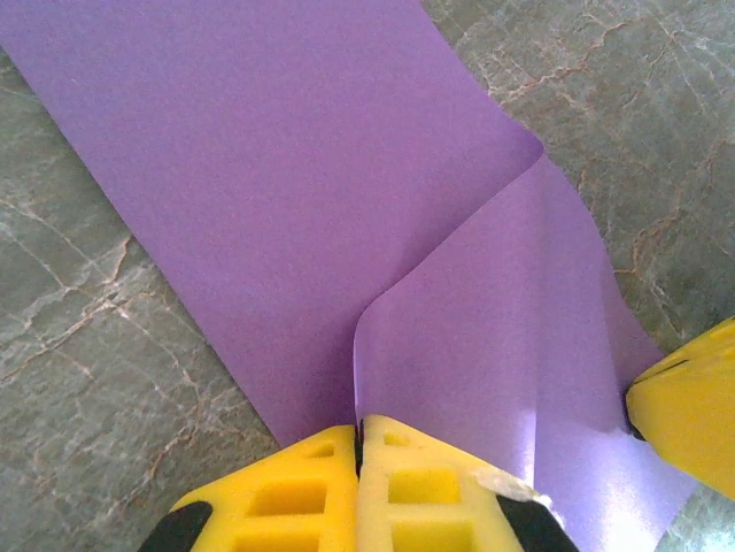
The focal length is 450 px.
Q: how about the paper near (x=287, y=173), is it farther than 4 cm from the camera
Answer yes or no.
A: Yes
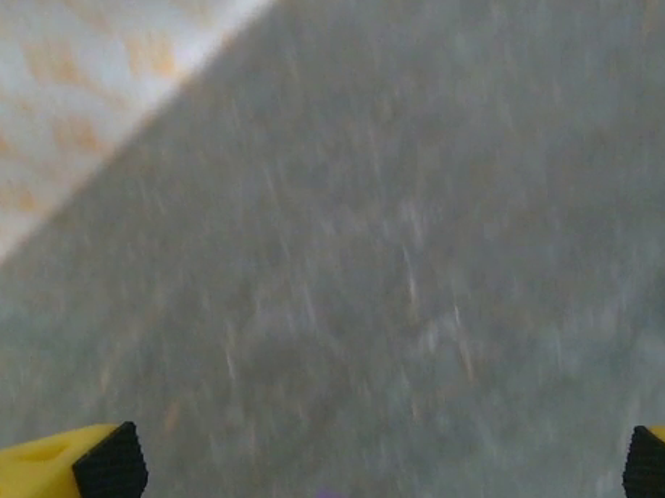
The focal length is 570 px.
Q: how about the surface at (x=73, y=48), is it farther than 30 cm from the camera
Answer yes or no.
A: Yes
